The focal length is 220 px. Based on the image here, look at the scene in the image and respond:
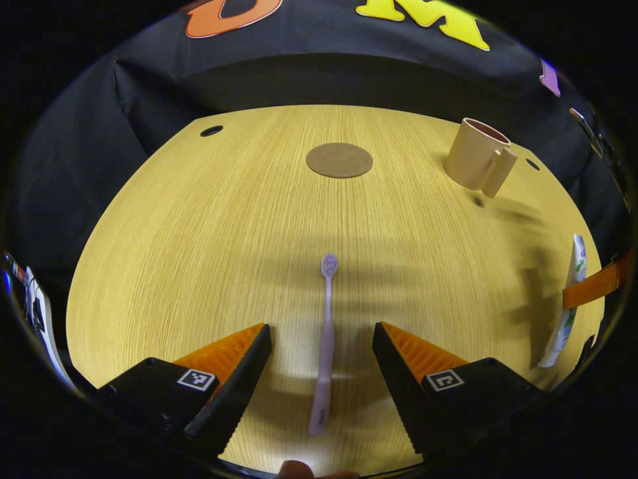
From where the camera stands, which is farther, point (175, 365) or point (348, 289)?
point (348, 289)

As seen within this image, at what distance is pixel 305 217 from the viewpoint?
17.8cm

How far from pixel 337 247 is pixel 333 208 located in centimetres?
4.4

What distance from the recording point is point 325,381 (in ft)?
0.339

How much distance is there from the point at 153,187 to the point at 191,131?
0.195 m

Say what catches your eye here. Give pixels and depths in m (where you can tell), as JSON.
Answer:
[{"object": "round brown coaster", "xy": [339, 160], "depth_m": 0.224}, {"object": "pale pink toothbrush", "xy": [325, 346], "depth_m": 0.118}, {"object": "wooden desktop", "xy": [216, 239], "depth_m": 0.166}, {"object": "beige cup", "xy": [479, 162], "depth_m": 0.167}, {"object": "toothpaste tube", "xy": [561, 334]}]

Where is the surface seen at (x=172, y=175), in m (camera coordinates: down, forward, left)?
(-0.099, 0.227, 0.203)

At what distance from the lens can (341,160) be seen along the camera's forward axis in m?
0.224

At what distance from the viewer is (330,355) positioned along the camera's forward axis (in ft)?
0.375

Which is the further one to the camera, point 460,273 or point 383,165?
point 383,165

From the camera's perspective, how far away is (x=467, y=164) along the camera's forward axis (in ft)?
0.594

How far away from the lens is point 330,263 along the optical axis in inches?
5.99

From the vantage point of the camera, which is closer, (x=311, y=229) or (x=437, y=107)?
(x=311, y=229)

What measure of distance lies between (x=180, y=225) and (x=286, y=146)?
16.9 cm

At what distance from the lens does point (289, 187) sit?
0.200 metres

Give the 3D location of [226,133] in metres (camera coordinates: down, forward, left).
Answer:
(-0.200, 0.286, 0.156)

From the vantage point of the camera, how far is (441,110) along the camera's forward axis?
331mm

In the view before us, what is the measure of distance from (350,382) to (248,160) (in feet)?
0.882
